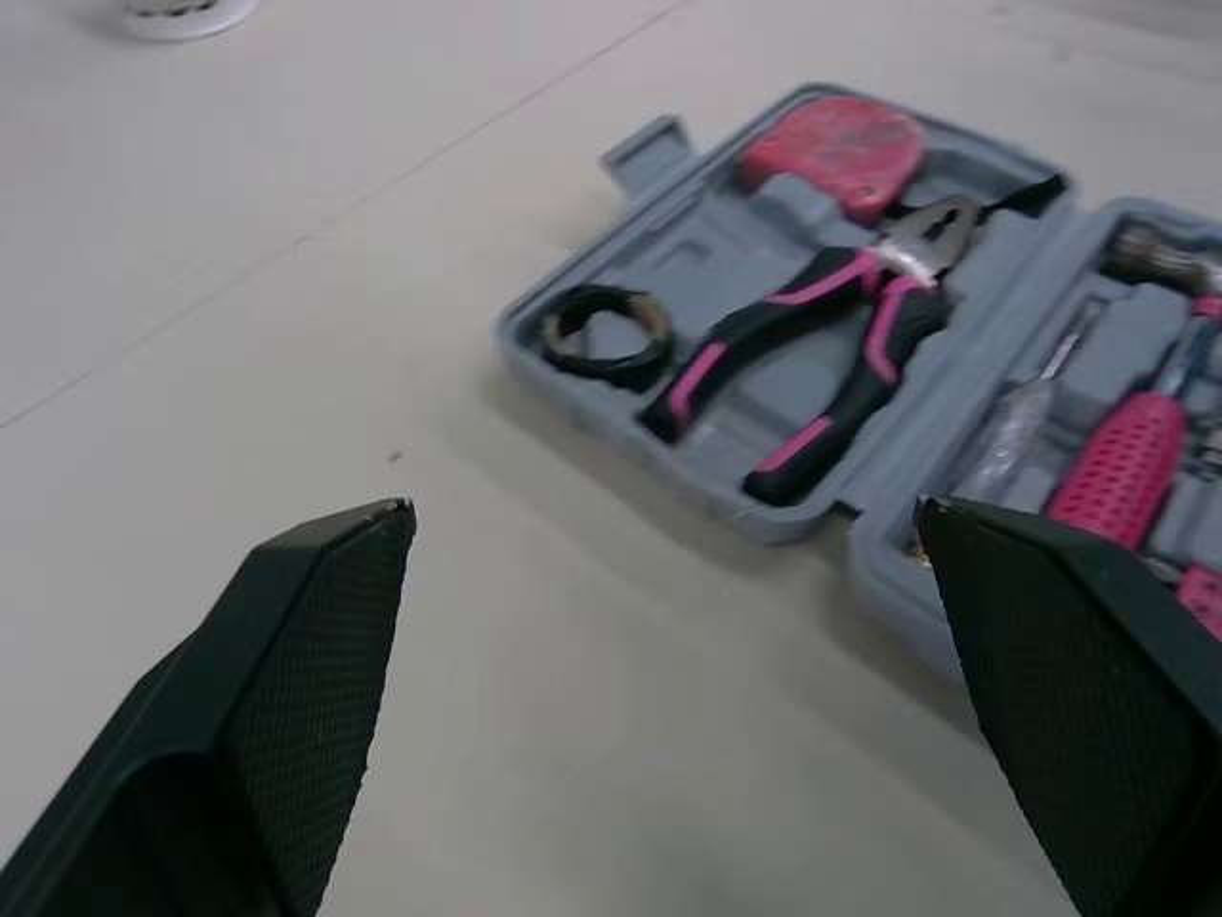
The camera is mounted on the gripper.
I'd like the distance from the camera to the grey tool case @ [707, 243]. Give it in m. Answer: 0.27 meters
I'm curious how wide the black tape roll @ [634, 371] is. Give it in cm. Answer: 4 centimeters
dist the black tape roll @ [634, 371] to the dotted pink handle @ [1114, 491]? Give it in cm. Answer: 13 centimeters
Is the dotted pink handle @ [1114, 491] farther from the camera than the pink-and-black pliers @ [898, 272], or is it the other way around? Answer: the pink-and-black pliers
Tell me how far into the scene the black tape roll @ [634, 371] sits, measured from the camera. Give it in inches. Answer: 9 inches
